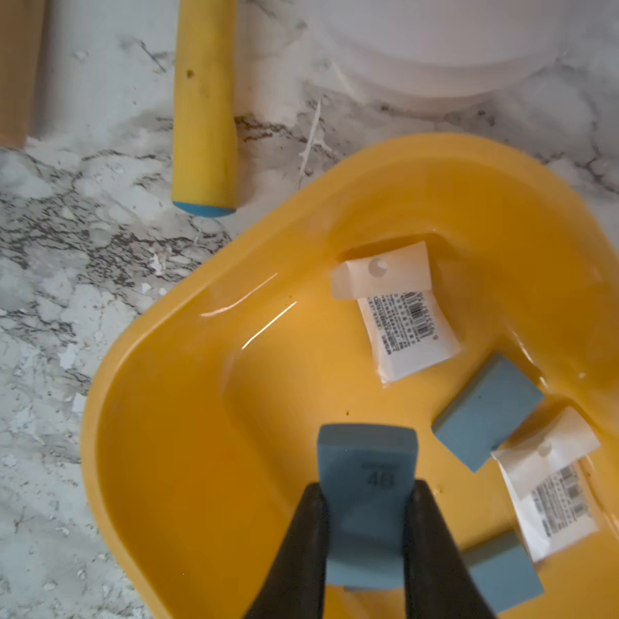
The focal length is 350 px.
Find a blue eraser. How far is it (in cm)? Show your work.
Pixel: (493, 405)
Edges: (450, 450), (522, 373)
Span in the image = sqrt((522 - 450)^2 + (450 - 373)^2) = 105 px
Actual span: about 4.4 cm
Distance = focal length * actual span / span in the image = 350 * 4.4 / 105 = 14.7 cm
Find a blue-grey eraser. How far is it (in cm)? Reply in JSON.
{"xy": [500, 566], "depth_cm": 15.6}
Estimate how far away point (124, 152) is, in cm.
16.1
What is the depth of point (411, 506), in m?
0.085
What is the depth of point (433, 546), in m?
0.071
